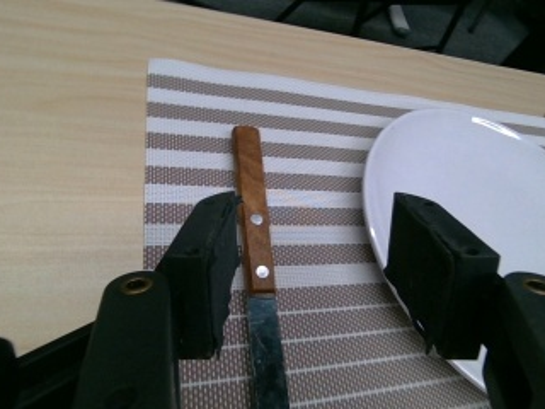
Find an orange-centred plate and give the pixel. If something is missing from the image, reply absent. absent
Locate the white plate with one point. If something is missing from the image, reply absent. (504, 195)
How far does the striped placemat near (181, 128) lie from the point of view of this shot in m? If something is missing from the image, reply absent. 0.210 m.
